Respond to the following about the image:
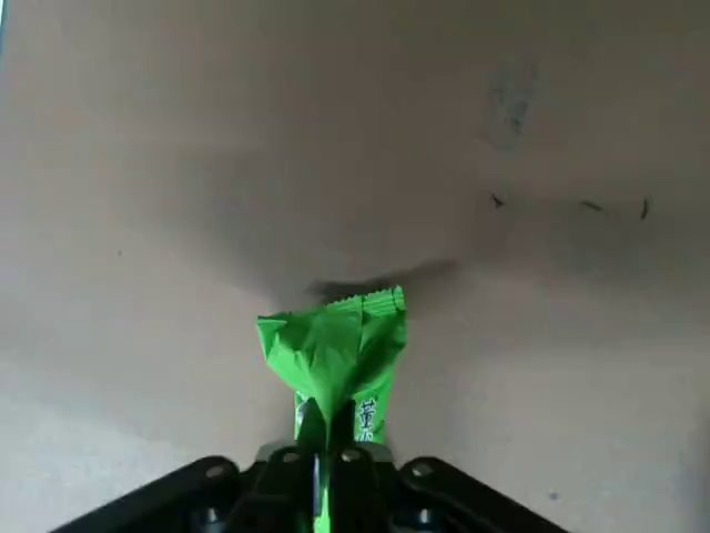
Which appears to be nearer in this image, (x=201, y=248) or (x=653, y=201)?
(x=653, y=201)

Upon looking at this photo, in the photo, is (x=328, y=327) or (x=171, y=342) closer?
(x=328, y=327)

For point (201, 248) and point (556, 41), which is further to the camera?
point (201, 248)

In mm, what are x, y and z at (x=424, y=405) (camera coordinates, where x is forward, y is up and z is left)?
(182, -58, -29)

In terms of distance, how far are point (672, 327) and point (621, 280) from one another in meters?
0.025

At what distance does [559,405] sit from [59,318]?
0.789ft

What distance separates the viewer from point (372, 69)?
187 mm

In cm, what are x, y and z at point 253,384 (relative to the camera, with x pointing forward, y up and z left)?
(19.7, -5.4, 4.7)

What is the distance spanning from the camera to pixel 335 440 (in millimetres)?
122

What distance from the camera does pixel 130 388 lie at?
0.210m

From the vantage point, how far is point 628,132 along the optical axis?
0.167 metres

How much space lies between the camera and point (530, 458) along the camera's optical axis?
0.571ft

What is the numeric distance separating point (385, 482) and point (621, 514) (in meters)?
0.126

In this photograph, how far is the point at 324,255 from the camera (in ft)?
0.626

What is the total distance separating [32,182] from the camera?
0.222m

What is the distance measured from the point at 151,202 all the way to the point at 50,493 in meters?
0.158

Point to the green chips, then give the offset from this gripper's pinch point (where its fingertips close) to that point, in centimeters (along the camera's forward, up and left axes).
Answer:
[341, 351], offset (-1.1, 2.7, -0.3)

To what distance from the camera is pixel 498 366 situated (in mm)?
176
